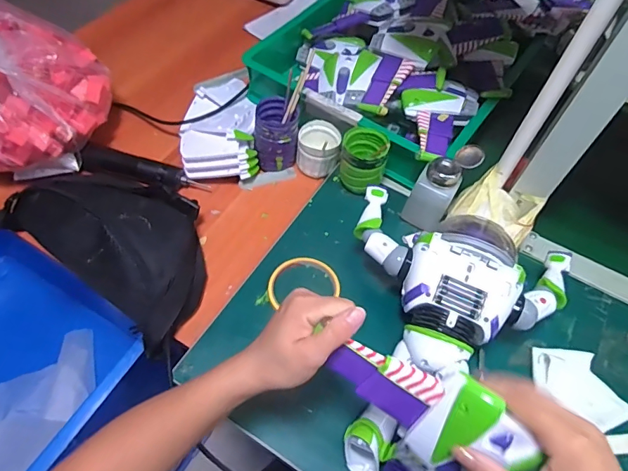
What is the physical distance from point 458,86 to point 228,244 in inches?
16.43

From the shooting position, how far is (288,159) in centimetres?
66.0

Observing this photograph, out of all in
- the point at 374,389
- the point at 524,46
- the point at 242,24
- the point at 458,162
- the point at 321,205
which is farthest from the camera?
the point at 242,24

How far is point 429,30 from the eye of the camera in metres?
0.660

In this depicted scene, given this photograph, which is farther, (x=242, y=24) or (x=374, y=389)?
(x=242, y=24)

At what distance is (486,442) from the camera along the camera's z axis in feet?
1.047

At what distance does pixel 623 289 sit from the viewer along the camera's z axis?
623mm

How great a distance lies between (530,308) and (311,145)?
362mm

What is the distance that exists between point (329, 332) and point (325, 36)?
0.625 metres

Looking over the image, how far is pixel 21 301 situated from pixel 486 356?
989mm

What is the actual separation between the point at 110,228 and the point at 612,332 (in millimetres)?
628

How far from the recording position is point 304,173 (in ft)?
2.202

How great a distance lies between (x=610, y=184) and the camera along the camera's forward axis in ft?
4.834

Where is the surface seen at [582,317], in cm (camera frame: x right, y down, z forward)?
(34.0, 10.4, 57.7)

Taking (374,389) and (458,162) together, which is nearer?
(374,389)

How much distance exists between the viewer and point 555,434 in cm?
29.6

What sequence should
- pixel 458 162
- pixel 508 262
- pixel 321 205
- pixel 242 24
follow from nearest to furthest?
pixel 508 262
pixel 458 162
pixel 321 205
pixel 242 24

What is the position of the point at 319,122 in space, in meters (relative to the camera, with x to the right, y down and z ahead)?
(0.008, -0.171, 0.665)

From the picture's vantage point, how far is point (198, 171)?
25.13 inches

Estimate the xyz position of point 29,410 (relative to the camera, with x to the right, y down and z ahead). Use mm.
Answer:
(-528, 324, 787)

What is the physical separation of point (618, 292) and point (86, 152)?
769 mm

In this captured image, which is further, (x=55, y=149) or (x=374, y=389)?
(x=55, y=149)

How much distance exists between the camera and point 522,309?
19.39 inches
